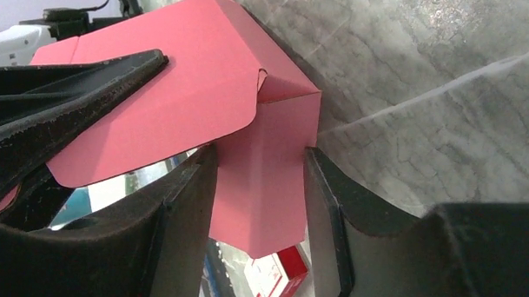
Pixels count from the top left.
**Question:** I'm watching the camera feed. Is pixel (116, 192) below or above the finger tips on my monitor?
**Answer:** Below.

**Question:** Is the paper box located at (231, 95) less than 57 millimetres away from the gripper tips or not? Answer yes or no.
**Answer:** Yes.

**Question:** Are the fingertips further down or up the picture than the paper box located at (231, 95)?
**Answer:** Down.

